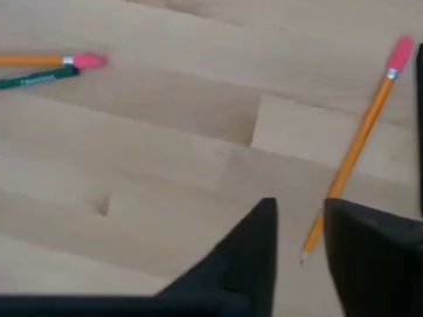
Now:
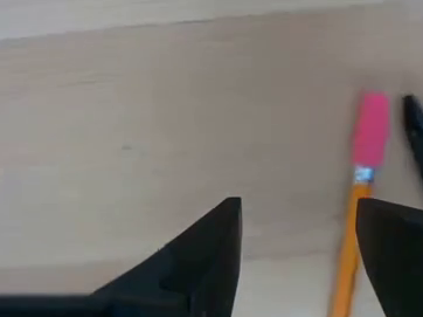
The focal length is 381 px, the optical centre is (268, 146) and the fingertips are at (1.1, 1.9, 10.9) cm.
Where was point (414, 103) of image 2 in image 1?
out of view
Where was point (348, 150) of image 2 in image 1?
[387, 61]
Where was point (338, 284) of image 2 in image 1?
[356, 139]
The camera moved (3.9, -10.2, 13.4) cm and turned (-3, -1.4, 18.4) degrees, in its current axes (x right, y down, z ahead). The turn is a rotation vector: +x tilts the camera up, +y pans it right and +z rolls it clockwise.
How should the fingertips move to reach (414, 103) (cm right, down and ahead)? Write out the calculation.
Same point in image 1: out of view, so can't triangulate
Depth ≈ 13.0 cm
Right of the camera = (x − centre x) × depth / focal length = (414 − 268) × 13.0 / 381 = 5.0 cm
Down from the camera = (y − centre y) × depth / focal length = (103 − 146) × 13.0 / 381 = -1.5 cm
From the fingertips = (right, down, depth) − fingertips = (5.0, -1.5, 13.0) − (1.1, 1.9, 10.9) = (3.9, -3.4, 2.1) cm
If I closed now, would that point be between the fingertips? no
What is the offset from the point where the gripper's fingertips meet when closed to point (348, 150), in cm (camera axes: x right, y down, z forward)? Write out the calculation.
Same point in image 1: (387, 61)
Lens distortion: small
With the camera's turn undone = (387, 61) rotated by (3, 1.4, -18.4) degrees = (362, 4)
Shift in y = 4 − 150 = -146 px
Pixels from centre = 4 − 146 = -142 px
Depth = (focal length × move down − pixels from centre × move ahead) / shift = (381 × (-10.2) − (-142) × 13.4) / (-146) = (-3886.2 − (-1902.8)) / (-146) = -1983.4 / (-146) = 13.6 cm
Right of the camera = (x − centre x) × depth / focal length = (348 − 268) × 13.6 / 381 = 2.9 cm
Down from the camera = (y − centre y) × depth / focal length = (150 − 146) × 13.6 / 381 = 0.1 cm
From the fingertips = (right, down, depth) − fingertips = (2.9, 0.1, 13.6) − (1.1, 1.9, 10.9) = (1.8, -1.8, 2.7) cm
If I closed now, would that point be between the fingertips? no
